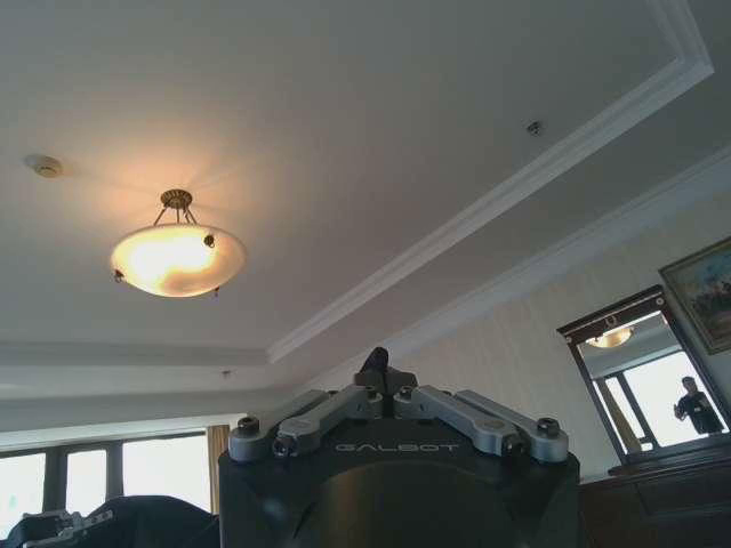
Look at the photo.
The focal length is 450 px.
Question: depth of the spot at column 611, row 403
(A) 23.2 feet (B) 14.6 feet (C) 36.9 feet (D) 9.2 feet
Answer: D

Question: For this image, determine the depth of the spot at column 650, row 248.
(A) 16.8 feet (B) 9.1 feet
Answer: B

Question: Distance from the spot at column 650, row 248 to the spot at column 601, row 341?
(A) 2.2 feet (B) 1.4 feet
Answer: A

